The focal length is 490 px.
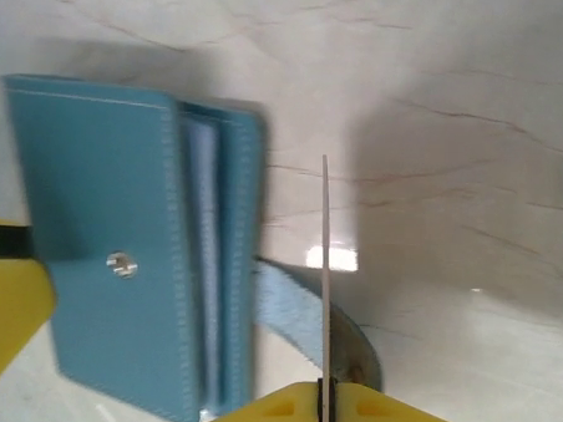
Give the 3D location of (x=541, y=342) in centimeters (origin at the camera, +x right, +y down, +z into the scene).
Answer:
(5.9, 3.0, 10.6)

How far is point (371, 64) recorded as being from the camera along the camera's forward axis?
107 mm

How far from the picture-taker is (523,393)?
11.2 centimetres

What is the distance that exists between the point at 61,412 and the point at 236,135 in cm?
18.9

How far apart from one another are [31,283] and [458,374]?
0.115 m

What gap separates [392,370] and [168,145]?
0.273 feet

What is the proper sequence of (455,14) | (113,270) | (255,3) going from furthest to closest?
(113,270) → (255,3) → (455,14)

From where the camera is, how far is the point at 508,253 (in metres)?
0.104

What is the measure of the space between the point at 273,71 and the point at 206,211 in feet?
0.131

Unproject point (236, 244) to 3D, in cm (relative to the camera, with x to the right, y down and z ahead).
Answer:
(-1.2, 0.9, 13.4)

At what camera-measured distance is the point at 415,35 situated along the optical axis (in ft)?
0.330

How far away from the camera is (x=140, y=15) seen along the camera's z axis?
138 mm

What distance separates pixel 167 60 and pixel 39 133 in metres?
0.044

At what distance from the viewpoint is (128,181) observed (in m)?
0.134

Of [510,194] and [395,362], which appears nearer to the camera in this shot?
[510,194]

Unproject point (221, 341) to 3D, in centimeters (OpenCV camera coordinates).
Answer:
(-1.8, 4.0, 14.9)

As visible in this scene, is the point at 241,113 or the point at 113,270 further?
the point at 113,270

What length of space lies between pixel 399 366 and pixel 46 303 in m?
0.098

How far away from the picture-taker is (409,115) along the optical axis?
0.106 m

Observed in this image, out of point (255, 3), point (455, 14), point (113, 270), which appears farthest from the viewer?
point (113, 270)

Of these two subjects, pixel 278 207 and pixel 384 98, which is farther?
pixel 278 207

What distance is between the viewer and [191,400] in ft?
0.501

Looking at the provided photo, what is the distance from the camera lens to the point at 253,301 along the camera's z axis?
0.146 metres
